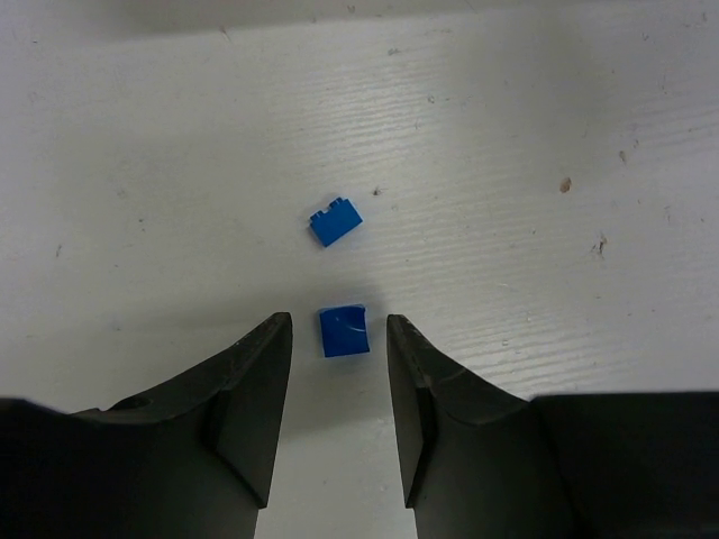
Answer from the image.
### In this picture, how far from the camera is the small blue brick at x=345, y=332? (in millimeters) A rough figure will do.
155 millimeters

